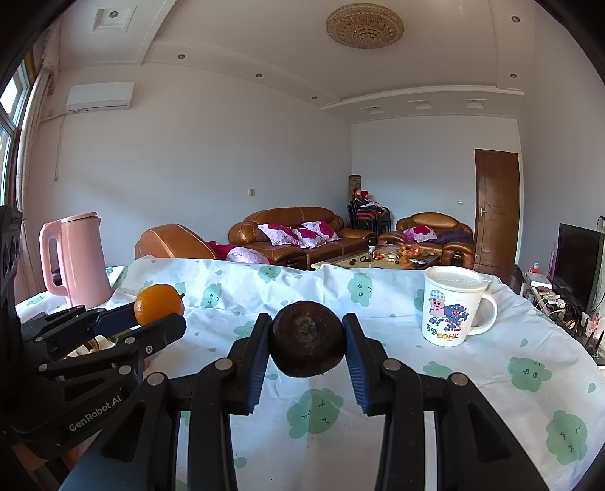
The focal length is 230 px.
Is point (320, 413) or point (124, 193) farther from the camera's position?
point (124, 193)

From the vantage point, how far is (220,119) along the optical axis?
2.438m

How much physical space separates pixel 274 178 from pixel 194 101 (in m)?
1.642

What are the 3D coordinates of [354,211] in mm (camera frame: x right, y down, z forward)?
(932, -924, 4238)

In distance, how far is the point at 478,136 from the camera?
2.811 meters

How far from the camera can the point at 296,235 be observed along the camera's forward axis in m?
2.785

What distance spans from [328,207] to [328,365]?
166.63 inches

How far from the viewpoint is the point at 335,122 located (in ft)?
13.330

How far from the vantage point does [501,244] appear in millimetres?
2934

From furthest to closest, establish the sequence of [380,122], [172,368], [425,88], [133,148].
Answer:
[380,122], [425,88], [133,148], [172,368]

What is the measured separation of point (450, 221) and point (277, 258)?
2889mm

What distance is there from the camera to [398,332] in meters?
0.322

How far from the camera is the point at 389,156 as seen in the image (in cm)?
405.7

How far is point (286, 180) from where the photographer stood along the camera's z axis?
11.227ft

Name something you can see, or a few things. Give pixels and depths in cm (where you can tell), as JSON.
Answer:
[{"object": "pink kettle", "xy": [76, 261]}, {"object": "white cartoon mug", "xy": [452, 306], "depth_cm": 25.1}, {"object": "dark brown round fruit", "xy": [307, 338], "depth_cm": 10.4}]

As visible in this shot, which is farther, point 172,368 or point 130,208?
point 130,208

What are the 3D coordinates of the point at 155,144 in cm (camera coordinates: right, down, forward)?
(-164.7, -128.1, 193.6)

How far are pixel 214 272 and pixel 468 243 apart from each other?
140.82 inches
